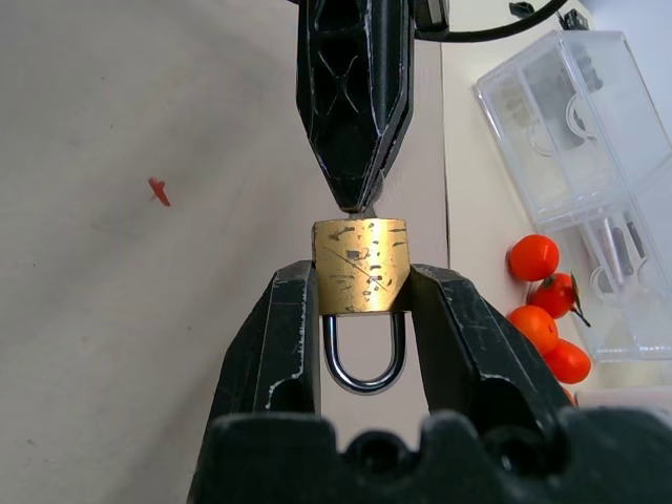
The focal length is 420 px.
the point at (599, 249) depth value (cm) = 37.7
more remote of the point at (436, 96) and the point at (195, 413) = point at (436, 96)
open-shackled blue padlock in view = NO
